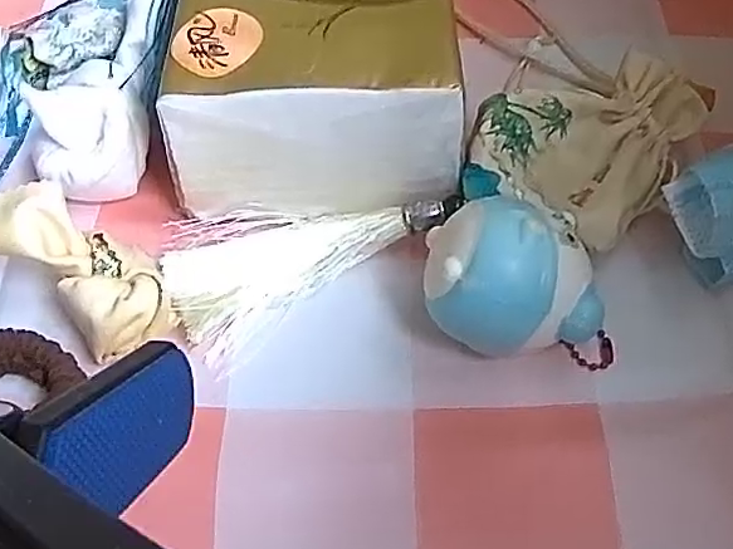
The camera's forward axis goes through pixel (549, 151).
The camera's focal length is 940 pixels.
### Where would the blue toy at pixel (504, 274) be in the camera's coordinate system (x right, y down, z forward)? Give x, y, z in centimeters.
(0.1, 3.7, 26.0)

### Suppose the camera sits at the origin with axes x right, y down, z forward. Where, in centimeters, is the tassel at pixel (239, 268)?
(-8.8, 4.2, 30.2)

